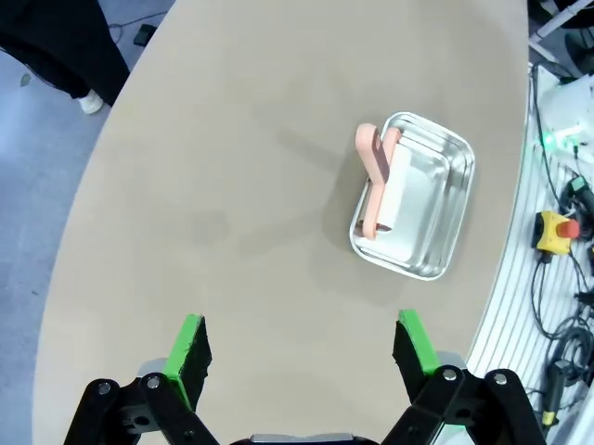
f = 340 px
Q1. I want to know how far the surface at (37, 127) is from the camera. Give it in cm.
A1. ~123 centimetres

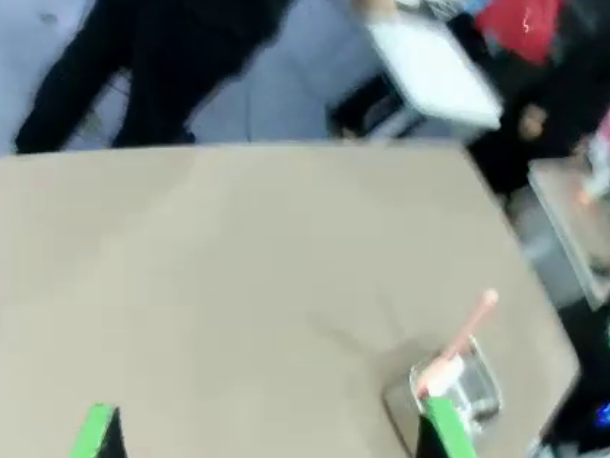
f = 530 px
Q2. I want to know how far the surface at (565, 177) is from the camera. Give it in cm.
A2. ~220 centimetres

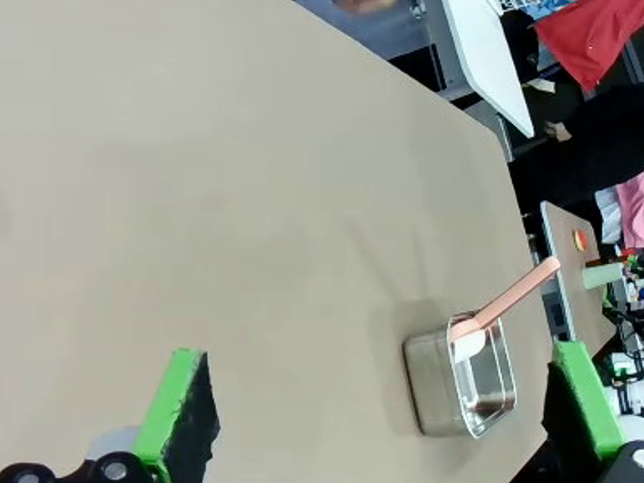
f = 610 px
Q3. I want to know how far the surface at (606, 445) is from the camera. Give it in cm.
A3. ~10 centimetres

